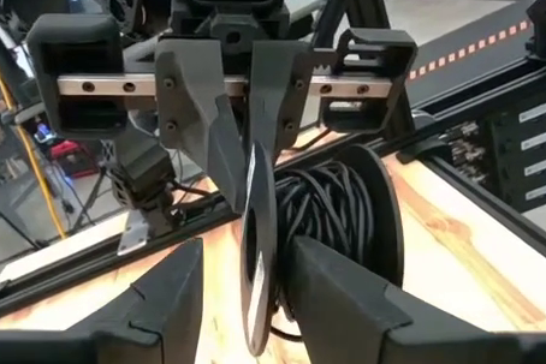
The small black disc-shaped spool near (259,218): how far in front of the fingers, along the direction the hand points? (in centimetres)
It's 0.7 cm.

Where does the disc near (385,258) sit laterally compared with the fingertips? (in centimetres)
That's 3.8 cm right.

